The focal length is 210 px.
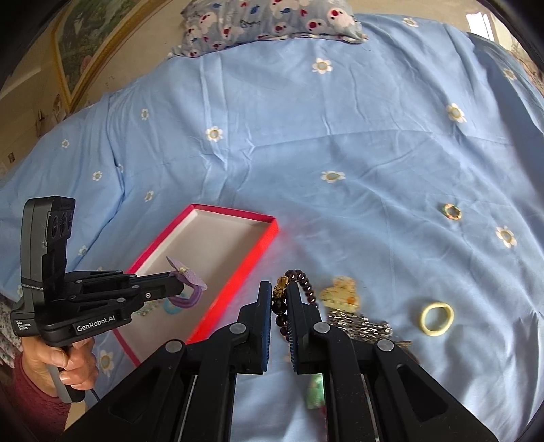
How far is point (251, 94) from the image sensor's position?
44.6cm

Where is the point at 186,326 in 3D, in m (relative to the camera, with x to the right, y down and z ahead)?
(-0.117, 0.122, 0.237)

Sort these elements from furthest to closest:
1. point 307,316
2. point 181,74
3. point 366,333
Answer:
point 181,74 > point 366,333 > point 307,316

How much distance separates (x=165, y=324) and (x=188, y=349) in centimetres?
23.4

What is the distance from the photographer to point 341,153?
392mm

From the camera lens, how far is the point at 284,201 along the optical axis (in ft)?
1.149

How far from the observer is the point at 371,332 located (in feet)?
0.576

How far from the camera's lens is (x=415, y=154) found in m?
0.320

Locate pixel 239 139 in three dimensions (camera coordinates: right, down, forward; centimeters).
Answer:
(-9.3, -23.7, 48.5)

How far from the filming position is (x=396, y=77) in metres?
0.311

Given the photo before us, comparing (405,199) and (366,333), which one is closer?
(366,333)

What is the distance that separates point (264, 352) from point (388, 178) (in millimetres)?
353

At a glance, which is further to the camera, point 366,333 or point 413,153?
point 413,153

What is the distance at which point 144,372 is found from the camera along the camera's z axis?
45 millimetres

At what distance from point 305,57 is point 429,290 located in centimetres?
53.5

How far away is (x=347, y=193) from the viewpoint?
0.325m

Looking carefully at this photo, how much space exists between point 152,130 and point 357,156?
24.78 inches

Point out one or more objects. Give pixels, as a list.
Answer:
- pale yellow elastic ring (436, 318)
- gold charm (280, 288)
